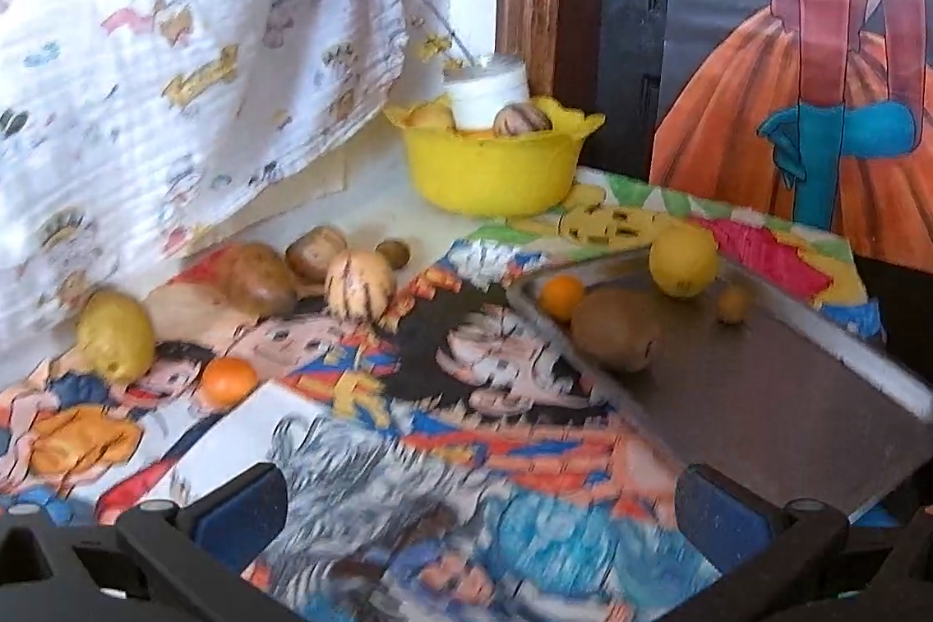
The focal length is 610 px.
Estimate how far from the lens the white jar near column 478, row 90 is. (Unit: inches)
Roughly 21.5 in.
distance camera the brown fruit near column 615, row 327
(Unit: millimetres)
Somewhere near 361 mm.
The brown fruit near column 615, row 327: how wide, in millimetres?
That'd be about 55 mm.
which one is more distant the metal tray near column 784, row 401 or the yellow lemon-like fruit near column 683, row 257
I'd go with the yellow lemon-like fruit.
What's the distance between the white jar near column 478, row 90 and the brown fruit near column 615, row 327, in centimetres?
Best guess: 30.0 cm.
